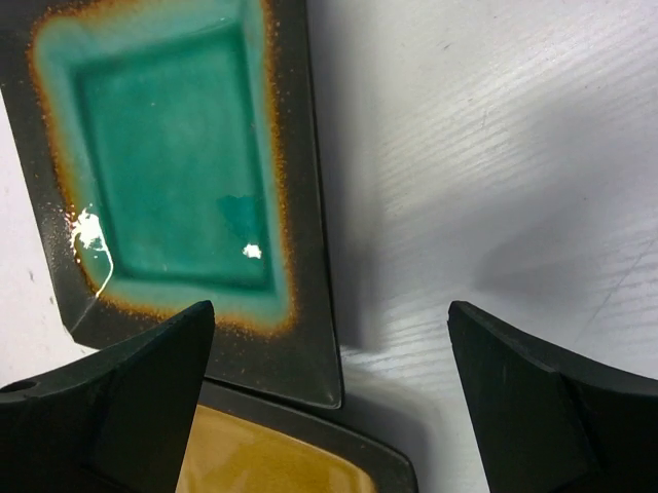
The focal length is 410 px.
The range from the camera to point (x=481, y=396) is 0.118 m.
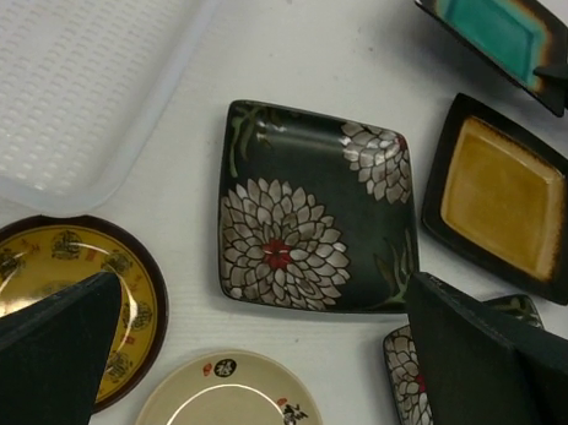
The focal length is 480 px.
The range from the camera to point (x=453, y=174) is 0.518 m.
